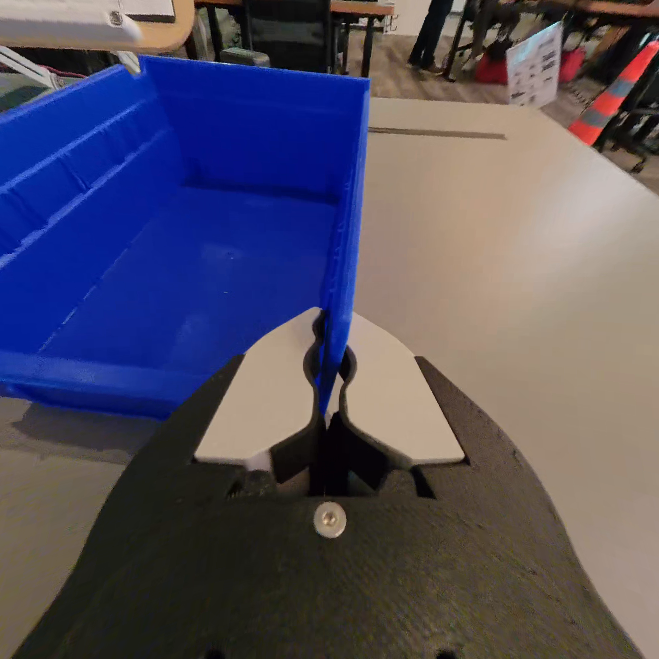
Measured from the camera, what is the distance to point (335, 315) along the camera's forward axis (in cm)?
10.7

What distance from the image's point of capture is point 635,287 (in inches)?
10.06

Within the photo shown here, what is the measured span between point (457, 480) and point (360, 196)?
0.132 metres

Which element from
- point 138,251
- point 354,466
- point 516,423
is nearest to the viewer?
point 354,466

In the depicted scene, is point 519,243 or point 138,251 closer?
point 138,251

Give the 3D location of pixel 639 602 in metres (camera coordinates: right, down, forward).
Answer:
(0.143, 0.126, 0.127)

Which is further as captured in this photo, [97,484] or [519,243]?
[519,243]

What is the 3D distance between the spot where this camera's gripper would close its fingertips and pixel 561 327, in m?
0.203

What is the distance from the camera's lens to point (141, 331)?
0.200m

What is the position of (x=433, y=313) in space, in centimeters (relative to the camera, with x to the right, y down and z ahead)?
(8.4, -1.3, 22.5)

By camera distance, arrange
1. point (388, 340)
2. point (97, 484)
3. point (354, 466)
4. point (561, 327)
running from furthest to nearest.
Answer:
point (561, 327), point (97, 484), point (388, 340), point (354, 466)

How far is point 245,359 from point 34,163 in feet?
0.715

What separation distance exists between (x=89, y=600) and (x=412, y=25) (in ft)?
23.167

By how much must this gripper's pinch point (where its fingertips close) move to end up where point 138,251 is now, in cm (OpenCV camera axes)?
(-17.3, -6.2, 10.6)

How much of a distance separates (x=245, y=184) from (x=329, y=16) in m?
1.942

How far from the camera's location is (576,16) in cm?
170.5

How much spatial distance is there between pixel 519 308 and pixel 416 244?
0.108m

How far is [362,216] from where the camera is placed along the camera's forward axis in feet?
0.985

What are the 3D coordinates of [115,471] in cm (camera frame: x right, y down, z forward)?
(-11.4, 7.6, 14.8)

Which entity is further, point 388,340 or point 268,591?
point 388,340

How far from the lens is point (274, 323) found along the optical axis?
0.210m

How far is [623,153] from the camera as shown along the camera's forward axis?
2289 millimetres

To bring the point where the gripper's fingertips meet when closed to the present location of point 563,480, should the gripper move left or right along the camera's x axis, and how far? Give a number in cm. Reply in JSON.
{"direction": "right", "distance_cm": 13.3}

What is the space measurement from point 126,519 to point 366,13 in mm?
2373

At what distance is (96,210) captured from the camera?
0.220 metres

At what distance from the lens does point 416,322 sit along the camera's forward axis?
0.719 ft

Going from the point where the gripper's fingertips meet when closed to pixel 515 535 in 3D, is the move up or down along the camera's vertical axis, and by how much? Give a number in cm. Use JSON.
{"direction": "down", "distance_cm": 4.7}
